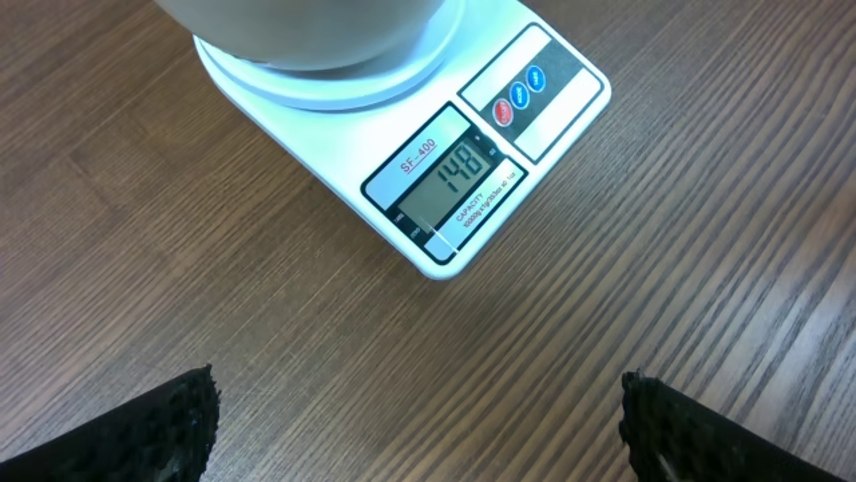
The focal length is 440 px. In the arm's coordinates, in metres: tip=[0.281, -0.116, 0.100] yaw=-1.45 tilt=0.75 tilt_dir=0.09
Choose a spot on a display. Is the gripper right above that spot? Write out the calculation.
Display: pixel (448, 181)
Where the gripper would land: (419, 383)
Offset right in the image ≈ 0.013 m
Offset up in the image ≈ 0.095 m
Image right, in the arm's axes = (cos(yaw), sin(yaw)) = (cos(-1.45), sin(-1.45)) = (0.121, -0.993)
Image up, in the arm's axes = (-sin(yaw), cos(yaw)) = (0.993, 0.121)
Move = offset right × image right + offset up × image up = 0.013 × (0.121, -0.993) + 0.095 × (0.993, 0.121) = (0.096, -0.001) m
Target = tip + move = (0.281, -0.116) + (0.096, -0.001) = (0.377, -0.117) m
Length of the move = √(0.096² + (-0.001)²) = 0.096 m
Lined up (within 0.02 m)? 0.096 ≥ 0.02, so no
